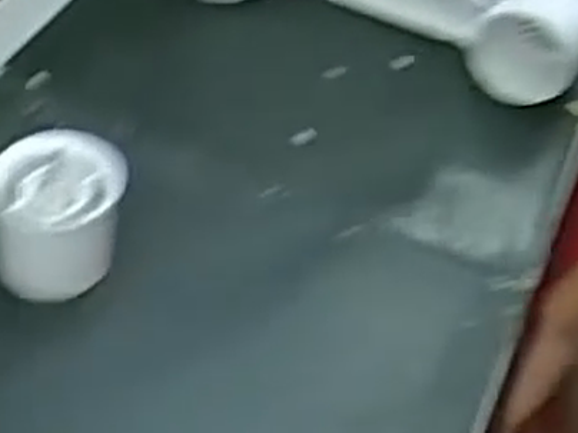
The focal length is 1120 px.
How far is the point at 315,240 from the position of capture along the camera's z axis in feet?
1.886

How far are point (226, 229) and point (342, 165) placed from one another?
7.6cm

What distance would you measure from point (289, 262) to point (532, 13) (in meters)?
0.203

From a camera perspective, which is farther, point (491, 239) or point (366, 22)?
point (366, 22)

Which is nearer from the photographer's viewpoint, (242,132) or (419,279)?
(419,279)

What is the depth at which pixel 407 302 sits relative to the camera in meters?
0.555

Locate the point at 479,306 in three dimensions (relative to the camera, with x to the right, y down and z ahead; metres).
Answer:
(0.093, 0.044, 0.553)

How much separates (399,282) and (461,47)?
0.573ft

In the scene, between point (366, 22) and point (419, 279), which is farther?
point (366, 22)

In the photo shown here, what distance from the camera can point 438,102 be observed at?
0.657 meters

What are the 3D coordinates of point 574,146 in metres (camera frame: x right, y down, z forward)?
(0.166, -0.041, 0.655)

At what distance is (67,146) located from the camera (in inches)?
20.19

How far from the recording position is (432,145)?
0.625m

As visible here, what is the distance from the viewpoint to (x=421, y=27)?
68.2cm

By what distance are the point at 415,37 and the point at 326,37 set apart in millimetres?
54

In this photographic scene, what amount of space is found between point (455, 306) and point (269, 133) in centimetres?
14.7

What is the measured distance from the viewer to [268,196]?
1.924ft

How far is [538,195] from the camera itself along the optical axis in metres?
0.599

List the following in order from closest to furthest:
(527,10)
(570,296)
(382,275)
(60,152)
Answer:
1. (60,152)
2. (382,275)
3. (527,10)
4. (570,296)

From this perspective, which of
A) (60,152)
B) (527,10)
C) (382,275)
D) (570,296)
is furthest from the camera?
(570,296)

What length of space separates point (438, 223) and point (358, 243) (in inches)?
1.69

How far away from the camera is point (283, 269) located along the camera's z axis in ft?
1.855

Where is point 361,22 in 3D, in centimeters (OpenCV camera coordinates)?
(4.5, -12.1, 69.3)
